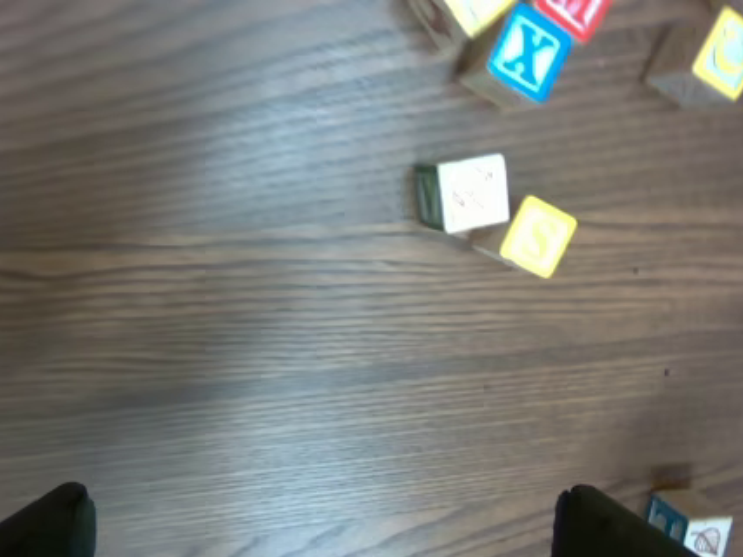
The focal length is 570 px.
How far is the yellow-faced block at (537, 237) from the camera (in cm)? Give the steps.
Real size ≈ 3.0 cm
Endpoints: (524, 266), (553, 207)
Size in pixels = sqrt((553 - 524)^2 + (266 - 207)^2) = 66 px
Depth = focal length * real size / size in pixels = 570 * 3.0 / 66 = 25.9 cm
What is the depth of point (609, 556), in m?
0.078
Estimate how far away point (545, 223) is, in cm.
25.6
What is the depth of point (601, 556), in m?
0.080
